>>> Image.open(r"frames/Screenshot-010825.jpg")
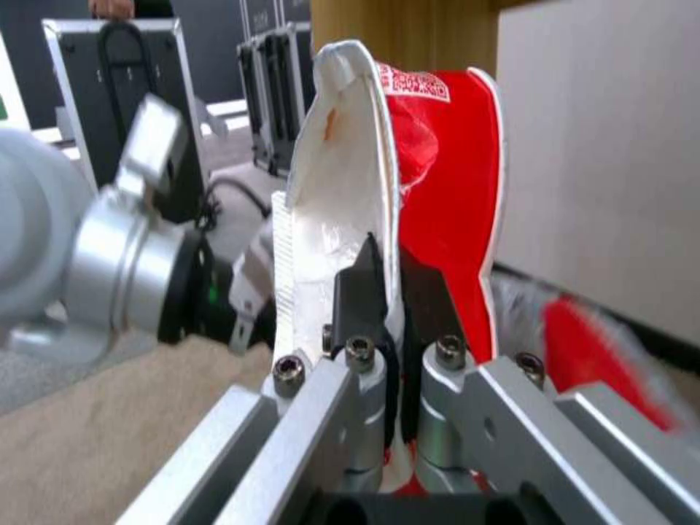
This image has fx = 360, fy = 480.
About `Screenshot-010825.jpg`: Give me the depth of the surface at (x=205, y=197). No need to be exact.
1.7 m

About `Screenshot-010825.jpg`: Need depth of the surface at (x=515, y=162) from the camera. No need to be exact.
1.0 m

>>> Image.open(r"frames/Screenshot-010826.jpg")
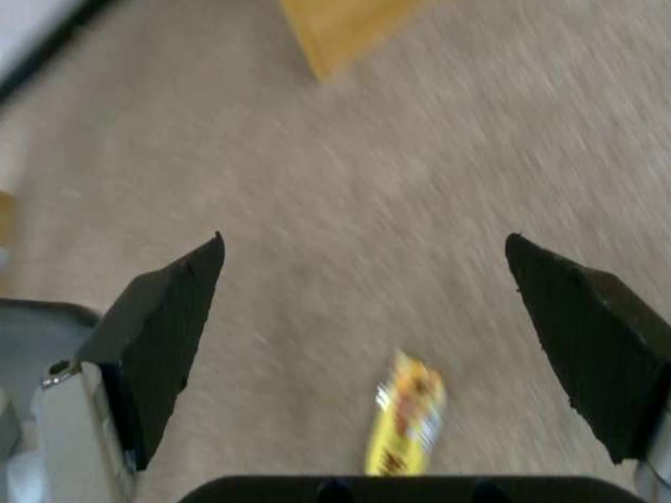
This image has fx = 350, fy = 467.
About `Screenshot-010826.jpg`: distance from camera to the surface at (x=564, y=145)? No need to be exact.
0.3 m

